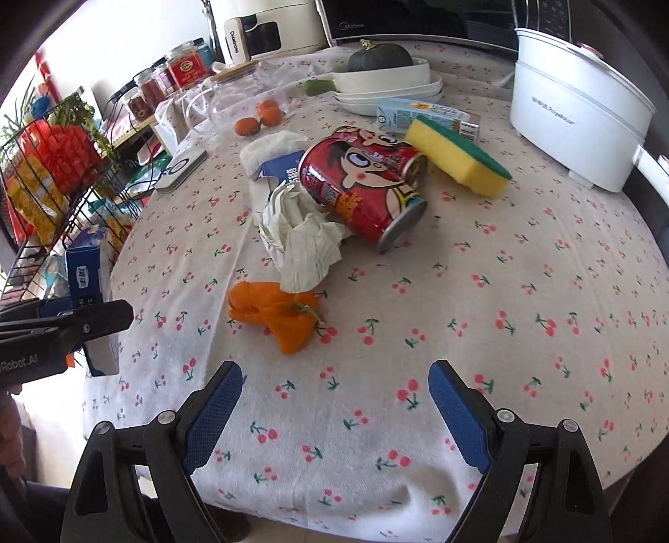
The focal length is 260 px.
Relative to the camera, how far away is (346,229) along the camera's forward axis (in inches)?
6.79

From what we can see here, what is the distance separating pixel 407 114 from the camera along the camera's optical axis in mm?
228

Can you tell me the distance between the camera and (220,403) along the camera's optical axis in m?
0.087

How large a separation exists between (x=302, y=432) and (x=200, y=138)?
1.741 ft

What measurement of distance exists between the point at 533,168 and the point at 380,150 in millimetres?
201

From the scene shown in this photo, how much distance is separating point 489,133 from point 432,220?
0.220 m

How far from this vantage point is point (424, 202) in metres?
0.154

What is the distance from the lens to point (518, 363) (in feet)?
0.380

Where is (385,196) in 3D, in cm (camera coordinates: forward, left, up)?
(14.6, -3.0, 5.9)

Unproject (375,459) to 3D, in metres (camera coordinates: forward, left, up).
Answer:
(0.119, -0.021, -0.090)

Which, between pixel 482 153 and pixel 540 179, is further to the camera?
pixel 540 179

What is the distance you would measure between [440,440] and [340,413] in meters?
0.059

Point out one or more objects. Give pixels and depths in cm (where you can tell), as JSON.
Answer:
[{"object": "round table", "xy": [481, 292], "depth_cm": 14.2}, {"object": "squash", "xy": [378, 57]}, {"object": "electric cooking pot", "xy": [580, 112]}, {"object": "microwave", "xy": [413, 19]}]

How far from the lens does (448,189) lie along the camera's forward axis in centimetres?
19.5

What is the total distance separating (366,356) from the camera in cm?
15.1

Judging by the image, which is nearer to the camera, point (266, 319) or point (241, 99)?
point (266, 319)

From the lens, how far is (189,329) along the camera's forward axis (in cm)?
18.1

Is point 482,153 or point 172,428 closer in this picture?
point 172,428
